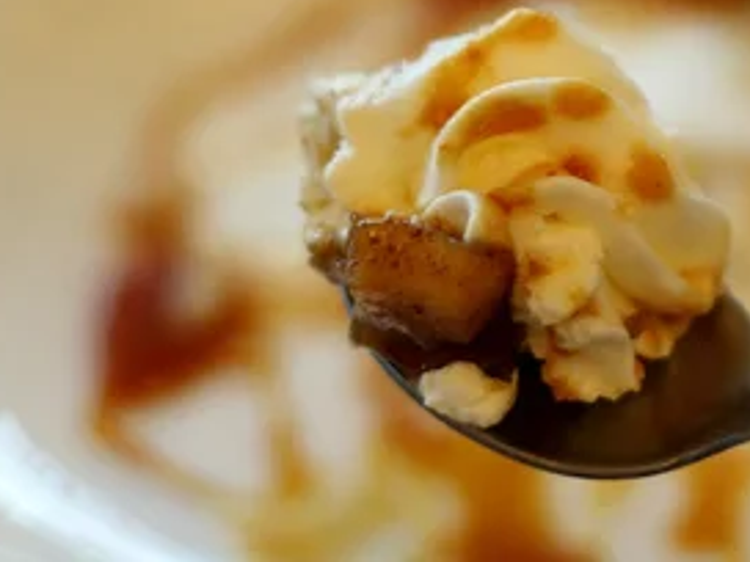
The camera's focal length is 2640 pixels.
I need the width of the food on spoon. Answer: ~4.4 centimetres
